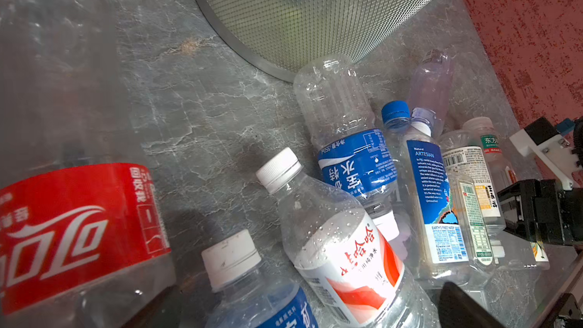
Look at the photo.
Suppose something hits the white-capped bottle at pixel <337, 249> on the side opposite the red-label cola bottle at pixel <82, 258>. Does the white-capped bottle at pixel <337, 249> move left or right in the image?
left
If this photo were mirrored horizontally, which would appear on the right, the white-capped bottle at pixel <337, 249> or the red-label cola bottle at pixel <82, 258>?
the red-label cola bottle
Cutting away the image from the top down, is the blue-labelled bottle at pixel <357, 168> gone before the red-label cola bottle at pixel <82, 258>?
yes
